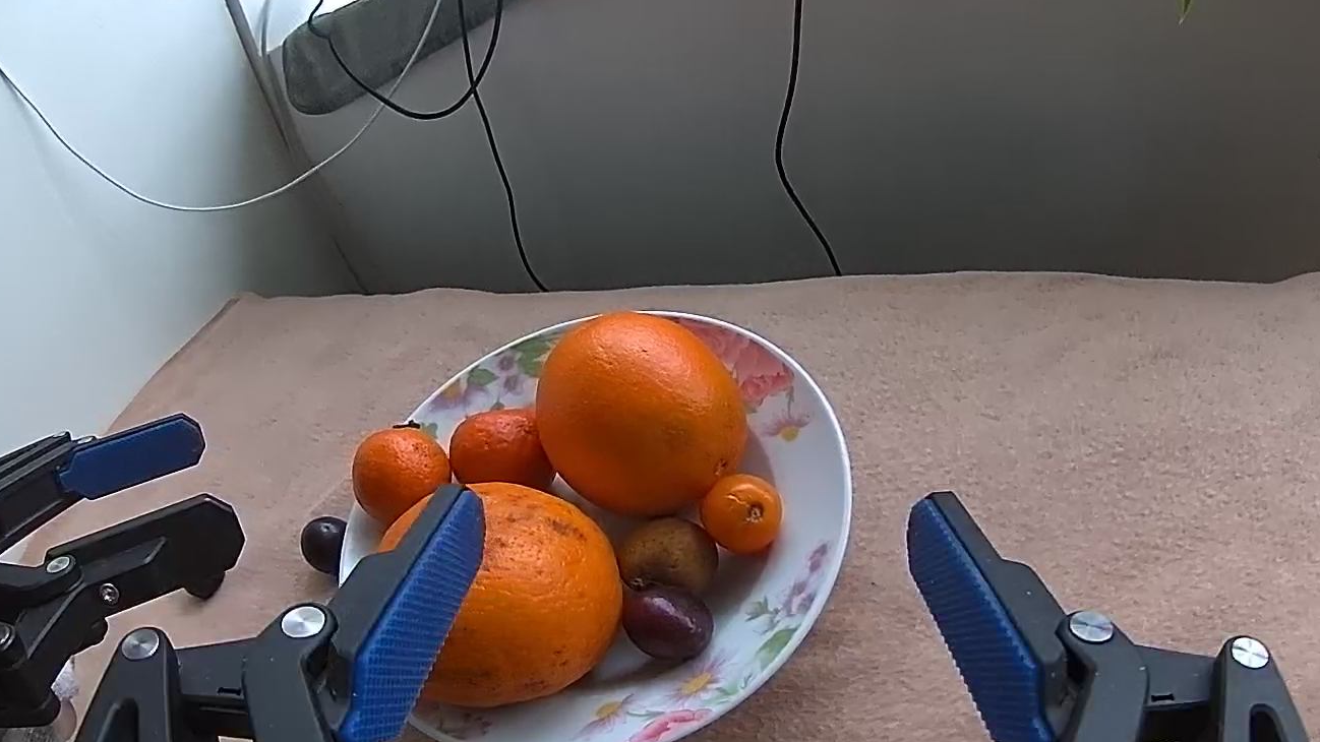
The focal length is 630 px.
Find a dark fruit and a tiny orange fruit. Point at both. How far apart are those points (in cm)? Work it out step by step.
Dark fruit: at (667, 625), depth ≈ 15.3 cm
Tiny orange fruit: at (740, 510), depth ≈ 17.3 cm
Difference across the image ≈ 3.4 cm
Depth difference = 17.3 − 15.3 = 2.0 cm
Distance = √(difference across the image² + depth difference²) = √(3.4² + 2.0²) = 3.9 cm
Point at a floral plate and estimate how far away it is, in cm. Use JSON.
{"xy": [634, 702], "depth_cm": 14.5}
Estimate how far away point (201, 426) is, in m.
0.333
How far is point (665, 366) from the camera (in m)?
0.185
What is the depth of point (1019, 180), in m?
0.371
